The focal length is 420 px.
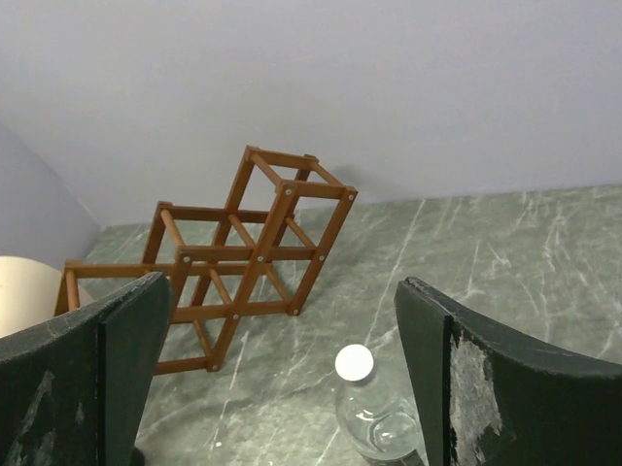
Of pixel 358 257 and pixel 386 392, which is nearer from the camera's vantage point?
pixel 386 392

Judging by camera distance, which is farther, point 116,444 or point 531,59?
point 531,59

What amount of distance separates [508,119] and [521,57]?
9.5 centimetres

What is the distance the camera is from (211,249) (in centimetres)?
53.7

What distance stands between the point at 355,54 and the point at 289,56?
9.8 centimetres

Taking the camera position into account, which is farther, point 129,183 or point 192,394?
point 129,183

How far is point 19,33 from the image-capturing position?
0.692m

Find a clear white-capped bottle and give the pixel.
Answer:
[356,362]

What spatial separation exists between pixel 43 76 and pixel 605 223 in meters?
0.968

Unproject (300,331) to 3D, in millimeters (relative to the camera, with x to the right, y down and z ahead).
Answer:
(-17, 155, 665)

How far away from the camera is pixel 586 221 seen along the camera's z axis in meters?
0.632

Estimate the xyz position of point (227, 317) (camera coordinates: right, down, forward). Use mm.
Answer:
(-123, 125, 617)

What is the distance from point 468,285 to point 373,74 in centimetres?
34.0

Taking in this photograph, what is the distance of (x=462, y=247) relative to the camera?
2.207 ft

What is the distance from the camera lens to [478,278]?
62.7 centimetres

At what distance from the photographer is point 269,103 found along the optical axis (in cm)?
69.0

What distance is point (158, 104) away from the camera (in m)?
0.741

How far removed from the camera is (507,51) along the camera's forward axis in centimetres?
55.1
